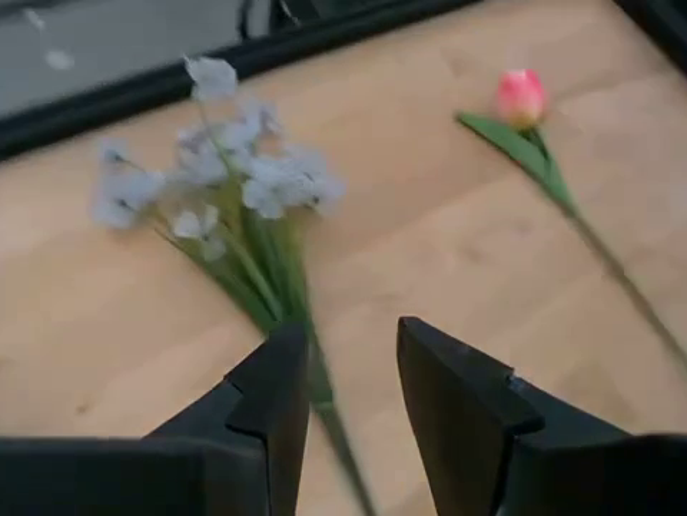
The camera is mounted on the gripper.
Operator: Tell me the gap between the fingertips and the pink tulip seen at [521, 98].
Robot: 31.8 centimeters.
Operator: Tell the distance of the fingers tips to the spray seen at [221, 178].
Robot: 19.8 centimeters.
